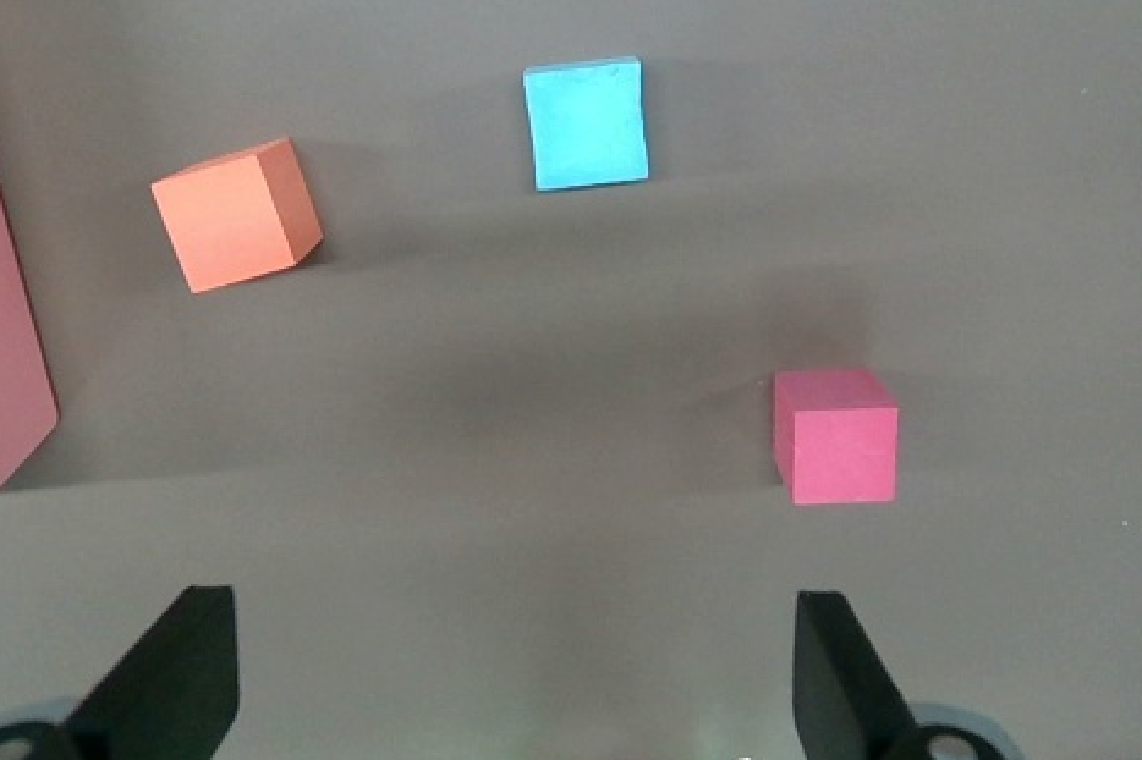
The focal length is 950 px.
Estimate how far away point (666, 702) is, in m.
0.645
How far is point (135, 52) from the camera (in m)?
0.528
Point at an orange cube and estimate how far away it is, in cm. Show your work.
Location: (238, 213)
Endpoints: (172, 240), (308, 193)
Size in pixels = √((308 − 172)² + (240 − 193)²) = 144 px
Physical size ≈ 7.7 cm
Distance = focal length × physical size ÷ size in pixels = 950 × 7.7 ÷ 144 = 50.8 cm
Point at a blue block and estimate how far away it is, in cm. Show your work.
Location: (585, 103)
Endpoints: (580, 62), (593, 183)
Size in pixels = √((593 − 580)² + (183 − 62)²) = 122 px
Physical size ≈ 6.2 cm
Distance = focal length × physical size ÷ size in pixels = 950 × 6.2 ÷ 122 = 48.3 cm
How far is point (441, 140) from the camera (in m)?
0.543
